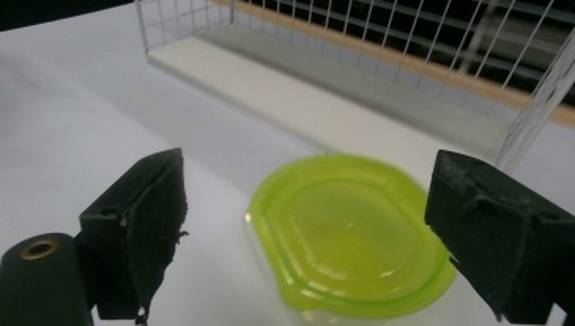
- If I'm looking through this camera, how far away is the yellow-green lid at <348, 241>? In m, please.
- 0.176 meters.
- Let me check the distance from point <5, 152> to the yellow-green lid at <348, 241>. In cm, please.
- 29.9 centimeters.
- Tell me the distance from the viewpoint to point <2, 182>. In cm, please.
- 25.6 centimeters.
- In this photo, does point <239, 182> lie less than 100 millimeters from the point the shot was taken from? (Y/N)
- N.
